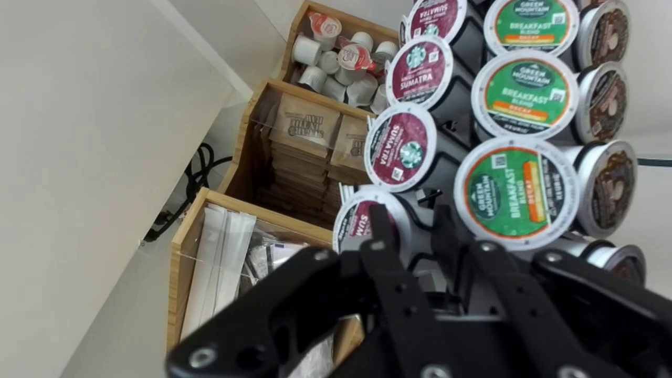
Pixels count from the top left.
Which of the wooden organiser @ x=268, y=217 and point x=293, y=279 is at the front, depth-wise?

Point x=293, y=279

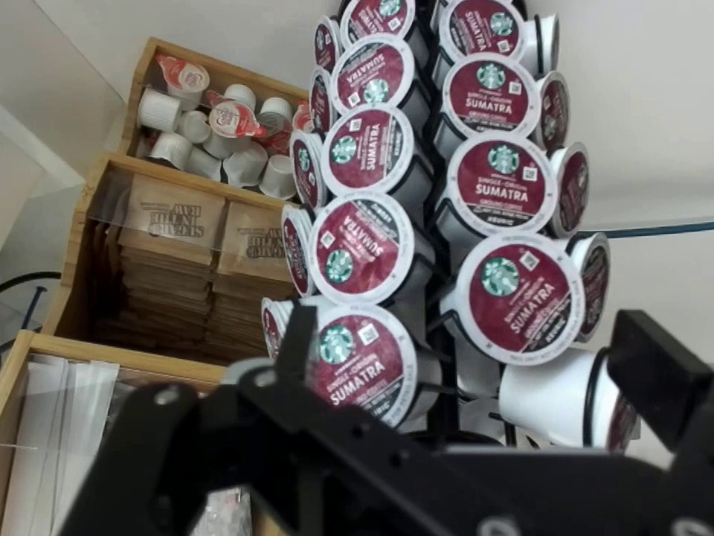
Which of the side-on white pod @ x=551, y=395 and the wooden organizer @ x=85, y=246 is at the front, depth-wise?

The side-on white pod

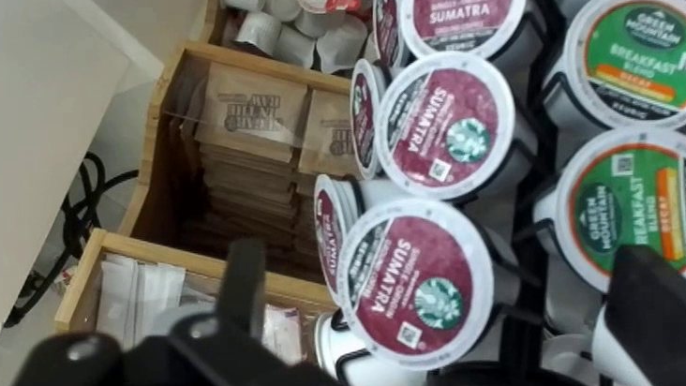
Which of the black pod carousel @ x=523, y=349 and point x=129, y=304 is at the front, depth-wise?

The black pod carousel @ x=523, y=349

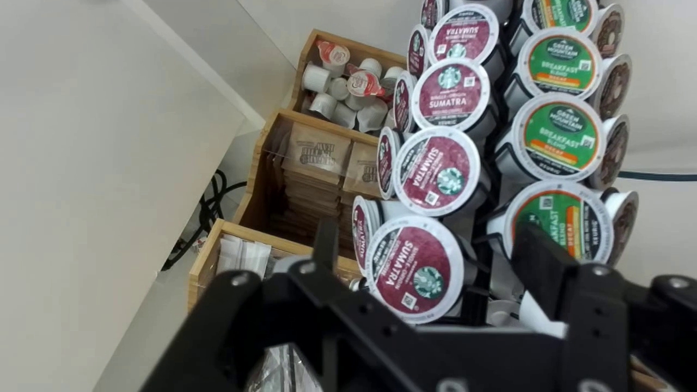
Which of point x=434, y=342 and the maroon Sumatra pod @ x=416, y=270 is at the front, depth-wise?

Point x=434, y=342

